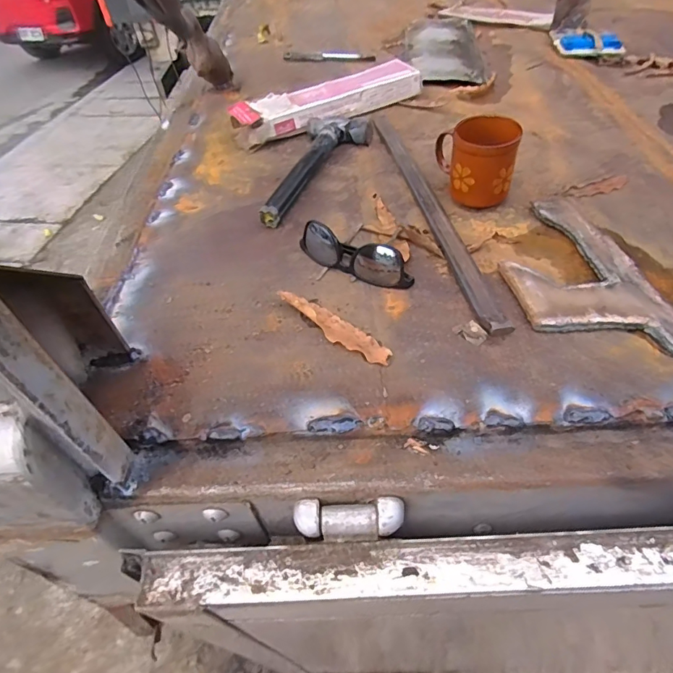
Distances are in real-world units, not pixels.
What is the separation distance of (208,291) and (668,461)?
1.477ft

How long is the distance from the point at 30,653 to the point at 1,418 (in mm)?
1641

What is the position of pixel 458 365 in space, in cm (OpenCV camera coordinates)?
(10.8, 2.6, 40.2)

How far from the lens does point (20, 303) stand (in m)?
0.36

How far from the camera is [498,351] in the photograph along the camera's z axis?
1.343ft

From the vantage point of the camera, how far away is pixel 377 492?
35.3 centimetres

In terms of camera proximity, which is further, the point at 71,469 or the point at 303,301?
the point at 303,301

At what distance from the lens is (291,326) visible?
0.46 meters

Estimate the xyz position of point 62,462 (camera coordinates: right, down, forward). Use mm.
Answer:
(-197, 91, 325)

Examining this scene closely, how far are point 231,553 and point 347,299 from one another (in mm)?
262

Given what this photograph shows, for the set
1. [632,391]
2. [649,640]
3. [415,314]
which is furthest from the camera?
[649,640]

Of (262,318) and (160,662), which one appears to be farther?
(160,662)

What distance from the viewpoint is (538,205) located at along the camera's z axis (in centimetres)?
55.9

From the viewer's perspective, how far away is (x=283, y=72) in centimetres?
96.5

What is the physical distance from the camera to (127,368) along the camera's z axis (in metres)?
0.44

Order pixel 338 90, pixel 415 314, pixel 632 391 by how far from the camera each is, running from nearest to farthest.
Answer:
pixel 632 391 < pixel 415 314 < pixel 338 90

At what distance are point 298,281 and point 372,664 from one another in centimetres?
128.2

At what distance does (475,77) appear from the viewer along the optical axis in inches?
34.95

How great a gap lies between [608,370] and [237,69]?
0.97m

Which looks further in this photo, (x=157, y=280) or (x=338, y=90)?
(x=338, y=90)

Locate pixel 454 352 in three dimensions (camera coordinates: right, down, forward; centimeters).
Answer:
(10.7, 1.5, 41.1)

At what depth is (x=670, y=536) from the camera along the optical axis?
358 millimetres

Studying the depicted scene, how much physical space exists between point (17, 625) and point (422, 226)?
178.8 centimetres
